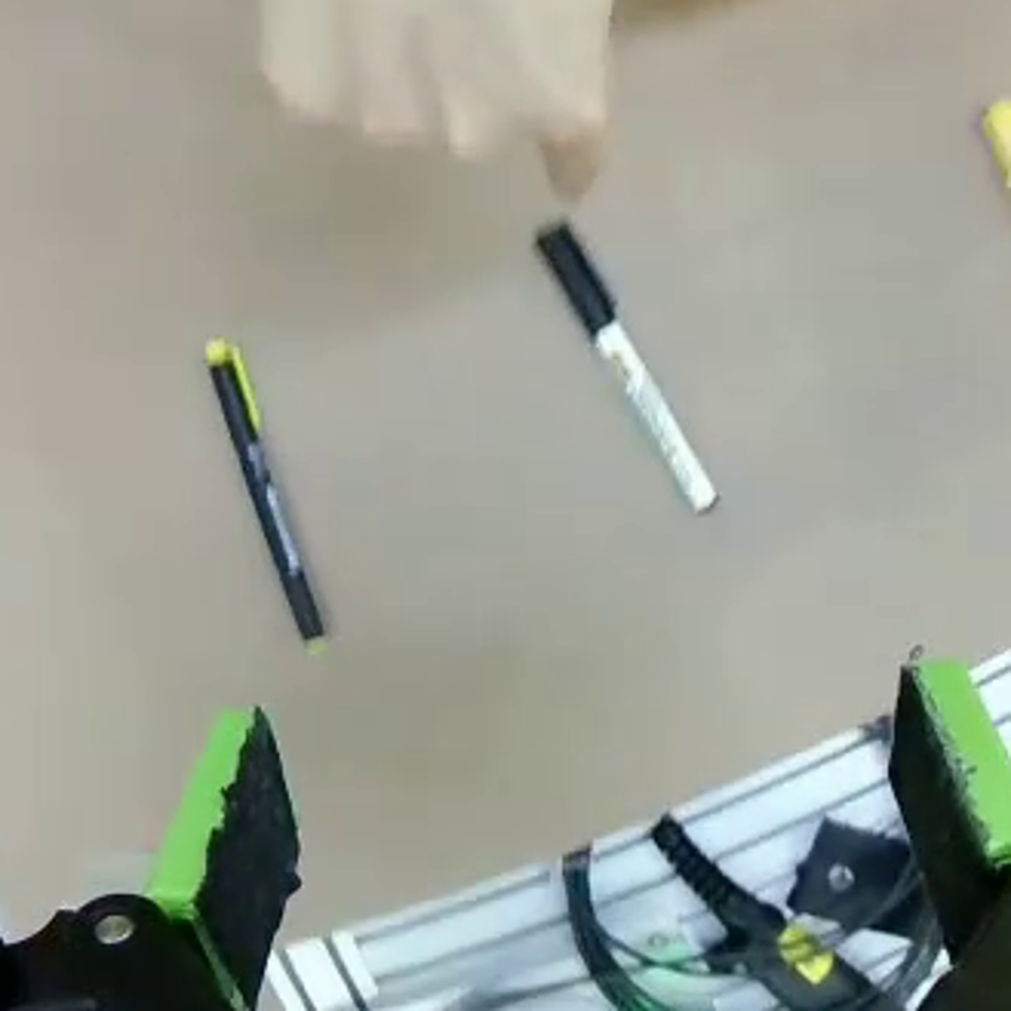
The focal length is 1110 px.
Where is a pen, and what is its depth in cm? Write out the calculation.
Position in the image: (570, 265)
Edge pixels: (549, 229), (710, 506)
Apparent size = √((710 - 549)² + (506 - 229)²) = 320 px
Actual size ≈ 13.4 cm
Distance = focal length · actual size / apparent size = 1110 · 13.4 / 320 = 46.5 cm
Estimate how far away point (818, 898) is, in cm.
58.3
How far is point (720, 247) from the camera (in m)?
0.475
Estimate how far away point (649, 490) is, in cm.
46.6
